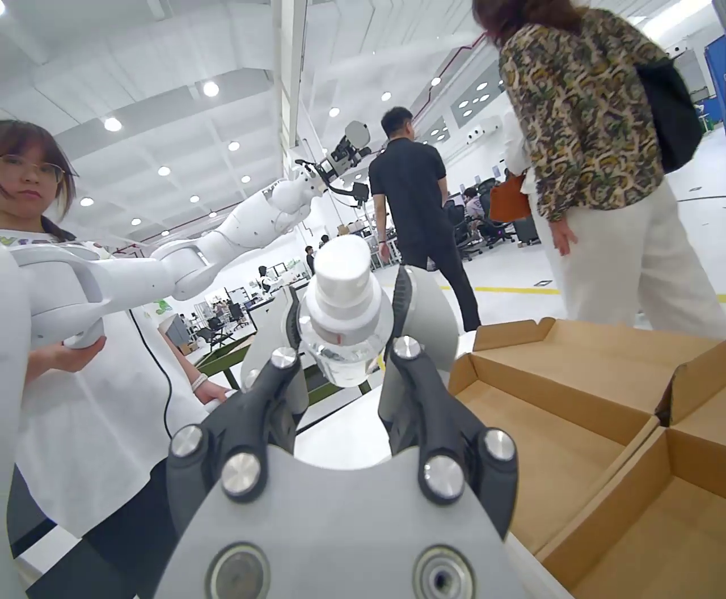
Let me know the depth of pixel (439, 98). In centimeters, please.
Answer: 548.6cm.
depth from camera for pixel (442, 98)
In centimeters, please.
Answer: 550.7cm.
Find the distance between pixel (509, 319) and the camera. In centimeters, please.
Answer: 193.2cm.
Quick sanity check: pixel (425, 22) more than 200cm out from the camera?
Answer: Yes.
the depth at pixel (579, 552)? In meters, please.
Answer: 0.214m.
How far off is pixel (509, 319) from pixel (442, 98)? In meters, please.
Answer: 5.599m.
